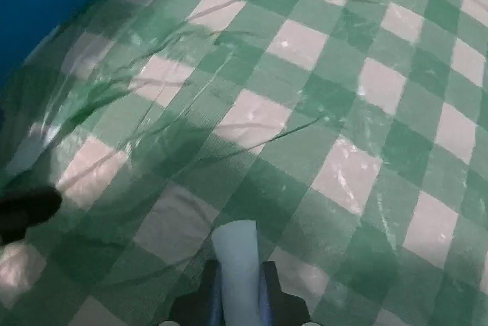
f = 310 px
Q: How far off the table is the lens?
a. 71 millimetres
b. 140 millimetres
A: b
